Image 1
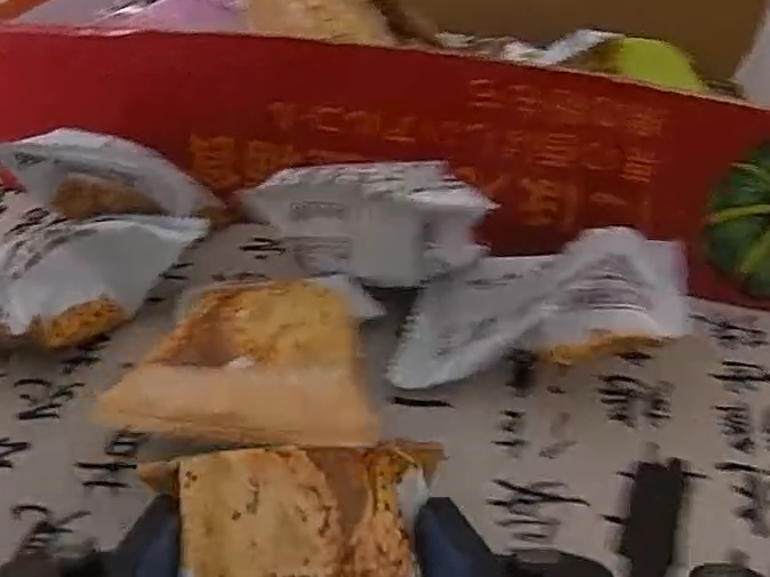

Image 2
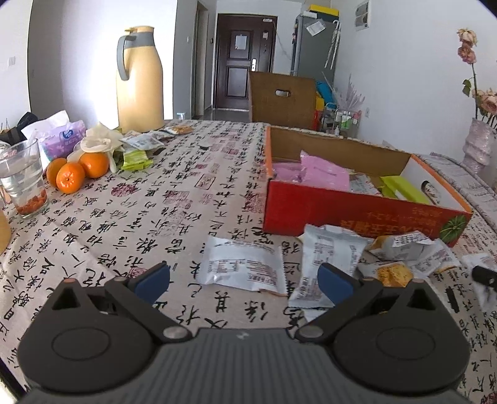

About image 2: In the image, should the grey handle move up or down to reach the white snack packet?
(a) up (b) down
b
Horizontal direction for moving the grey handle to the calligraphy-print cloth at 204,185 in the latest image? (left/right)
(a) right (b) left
a
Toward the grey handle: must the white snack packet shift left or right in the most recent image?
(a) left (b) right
a
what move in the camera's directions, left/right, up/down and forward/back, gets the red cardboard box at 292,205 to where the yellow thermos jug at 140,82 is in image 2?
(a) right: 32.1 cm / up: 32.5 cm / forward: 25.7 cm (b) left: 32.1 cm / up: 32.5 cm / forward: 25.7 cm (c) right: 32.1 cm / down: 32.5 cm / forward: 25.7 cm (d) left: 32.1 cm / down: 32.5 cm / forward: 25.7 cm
b
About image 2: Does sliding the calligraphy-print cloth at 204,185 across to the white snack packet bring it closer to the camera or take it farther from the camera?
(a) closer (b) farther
a
